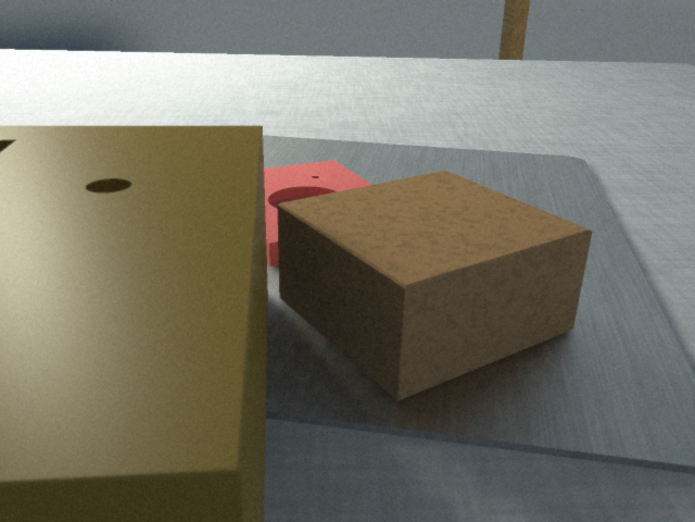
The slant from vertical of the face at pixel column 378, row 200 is 90 deg.
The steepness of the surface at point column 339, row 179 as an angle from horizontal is 0 deg.
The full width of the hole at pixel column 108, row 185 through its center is 1.3 centimeters.
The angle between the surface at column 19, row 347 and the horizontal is 0 deg.
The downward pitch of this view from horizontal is 26 deg.
